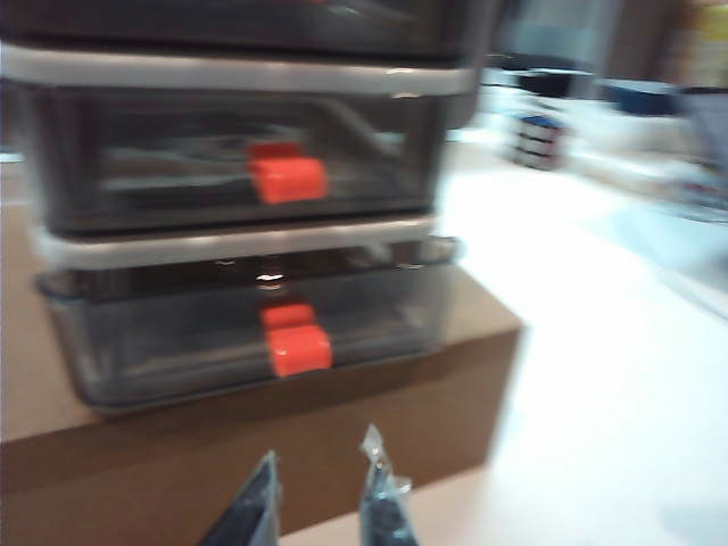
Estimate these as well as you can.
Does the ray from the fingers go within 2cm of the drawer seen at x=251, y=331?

No

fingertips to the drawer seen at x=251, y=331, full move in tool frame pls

Left 3.5cm, down 2.7cm, forward 8.5cm

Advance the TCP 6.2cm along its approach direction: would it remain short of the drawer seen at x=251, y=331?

Yes

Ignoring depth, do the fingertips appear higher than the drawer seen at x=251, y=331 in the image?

No

